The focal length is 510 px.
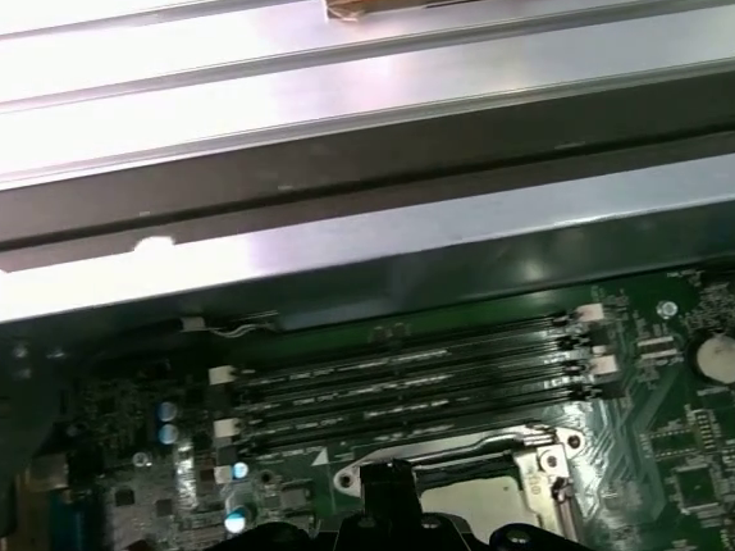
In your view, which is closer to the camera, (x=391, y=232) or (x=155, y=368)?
(x=391, y=232)

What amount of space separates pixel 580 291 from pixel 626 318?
0.074 ft

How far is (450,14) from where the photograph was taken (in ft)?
0.88

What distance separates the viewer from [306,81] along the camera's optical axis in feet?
0.85

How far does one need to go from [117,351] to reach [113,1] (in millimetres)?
196

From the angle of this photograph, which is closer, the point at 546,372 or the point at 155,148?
the point at 546,372

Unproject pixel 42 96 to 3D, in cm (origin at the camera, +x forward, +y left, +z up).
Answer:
(26.0, 16.8, 9.3)

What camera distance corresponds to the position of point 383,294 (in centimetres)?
17.8

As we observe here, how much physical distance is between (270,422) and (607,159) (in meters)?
0.17

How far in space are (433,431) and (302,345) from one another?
6.4 cm

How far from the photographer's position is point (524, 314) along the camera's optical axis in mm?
216

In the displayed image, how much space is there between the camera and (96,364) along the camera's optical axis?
20.8 centimetres

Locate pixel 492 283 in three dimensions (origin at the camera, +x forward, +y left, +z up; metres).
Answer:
(0.190, -0.046, -0.003)

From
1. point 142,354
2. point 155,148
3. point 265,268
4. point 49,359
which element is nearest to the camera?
point 265,268

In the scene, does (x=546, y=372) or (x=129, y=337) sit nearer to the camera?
(x=129, y=337)

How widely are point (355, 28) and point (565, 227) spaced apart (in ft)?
0.76

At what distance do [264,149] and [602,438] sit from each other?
0.20 m

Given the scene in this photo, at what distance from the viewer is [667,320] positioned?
217 mm

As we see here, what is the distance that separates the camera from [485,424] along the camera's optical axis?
20.7cm

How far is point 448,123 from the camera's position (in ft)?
0.23

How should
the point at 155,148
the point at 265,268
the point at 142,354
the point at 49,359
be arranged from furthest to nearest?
the point at 155,148 → the point at 142,354 → the point at 49,359 → the point at 265,268

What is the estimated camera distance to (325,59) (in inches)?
10.36

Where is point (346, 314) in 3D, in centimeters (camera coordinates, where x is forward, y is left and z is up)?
(21.1, 0.9, -1.6)
